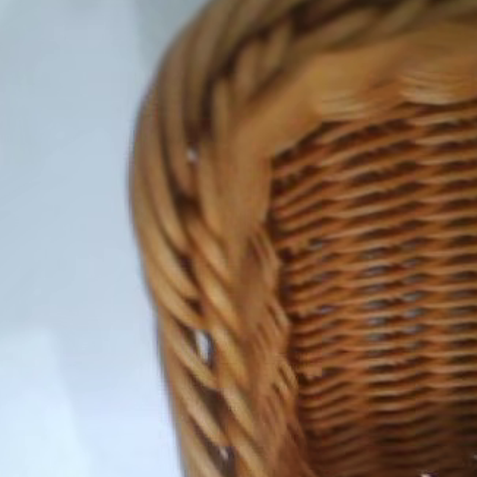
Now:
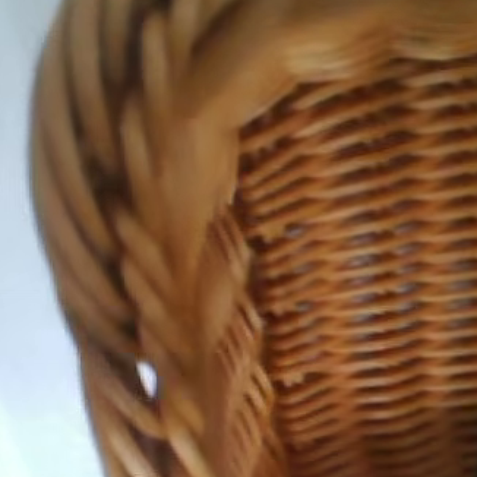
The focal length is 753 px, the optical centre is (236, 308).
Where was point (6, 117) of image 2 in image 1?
[76, 147]
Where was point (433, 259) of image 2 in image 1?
[436, 271]
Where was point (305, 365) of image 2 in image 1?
[323, 360]
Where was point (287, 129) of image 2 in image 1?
[312, 160]
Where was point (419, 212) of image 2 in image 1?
[423, 231]
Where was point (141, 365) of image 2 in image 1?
[199, 335]
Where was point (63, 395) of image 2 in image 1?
[113, 387]
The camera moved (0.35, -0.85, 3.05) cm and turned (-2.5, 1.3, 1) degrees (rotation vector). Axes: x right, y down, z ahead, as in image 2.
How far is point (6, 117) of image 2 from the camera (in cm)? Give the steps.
Match in image 1: (76, 147)
Lens distortion: small
Without the rotation = (76, 147) rotated by (2.5, -1.3, -1) degrees = (53, 114)
Parallax in x = 53 − 6 = 47 px
Pixels from centre = 53 − 236 = -183 px
Depth = (focal length × move right − pixels from centre × move ahead) / parallax = (753 × 0.35 − (-183) × 3.05) / 47 = (263.55 − (-558.15)) / 47 = 821.7 / 47 = 17.5 cm
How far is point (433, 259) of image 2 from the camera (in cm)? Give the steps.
Match in image 1: (436, 271)
Lens distortion: small
Without the rotation = (436, 271) rotated by (2.5, -1.3, -1) degrees = (417, 235)
Parallax in y = 235 − 259 = -24 px
Pixels from centre = 235 − 308 = -73 px
Depth = (focal length × move down − pixels from centre × move ahead) / parallax = (753 × (-0.85) − (-73) × 3.05) / (-24) = (-640.05 − (-222.65)) / (-24) = -417.4 / (-24) = 17.4 cm
